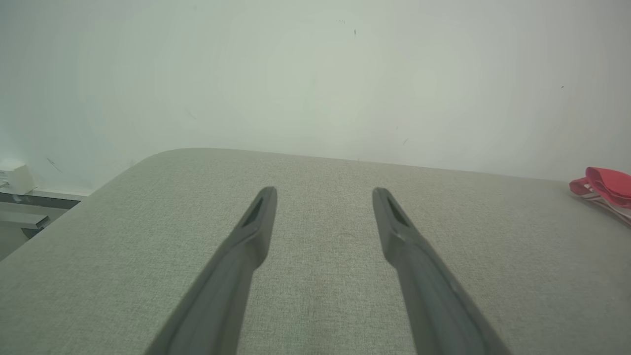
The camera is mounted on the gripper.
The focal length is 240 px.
1. How much farther into the scene does the spot at pixel (582, 188) lie than the spot at pixel (115, 327)? Report lengths in centimeters. Return JSON.
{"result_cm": 26.1}
2. Let me know the depth of the spot at pixel (266, 311). Report lengths in centimeters. Return JSON.
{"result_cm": 20.6}
3. What distance is the spot at pixel (226, 58) from the camera at? Report lengths in centimeters. Return JSON.
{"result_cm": 56.9}
4. Any idea how far the spot at pixel (541, 291) is from the spot at pixel (55, 311)? Report lengths in centimeters. Return JSON.
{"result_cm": 46.0}
5. From where the camera stands, is the spot at pixel (55, 311) or the spot at pixel (541, 291) closer? Return JSON.
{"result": "spot at pixel (55, 311)"}
6. 120 cm — is the spot at pixel (310, 27) closer than that to the camera? Return JSON.
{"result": true}
7. How much is the distance from the spot at pixel (582, 188) to the spot at pixel (226, 58)? Report lengths in centimeters. Return JSON.
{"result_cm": 81.4}
